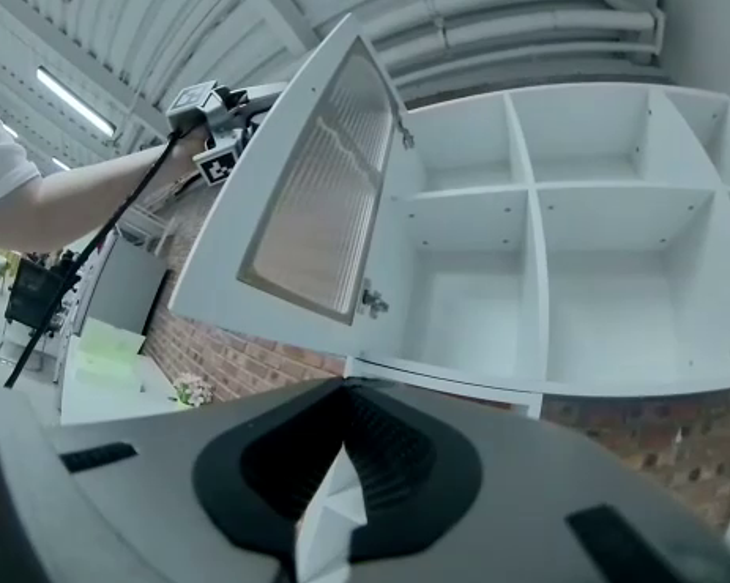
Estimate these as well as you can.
front-most of point x=301, y=274, point x=398, y=215 - point x=301, y=274
point x=330, y=164 distance to camera - 31.2 centimeters
lens-to-point x=349, y=235 distance - 36.3 centimeters
distance from camera to point x=136, y=308 - 147.1 centimeters
point x=182, y=193 depth (from camera) - 252.7 centimeters
measured depth of point x=284, y=330 - 26.7 centimeters
distance point x=136, y=308 to point x=301, y=274 - 215.9 centimeters
real distance point x=284, y=330 to point x=330, y=164 - 23.9 centimeters
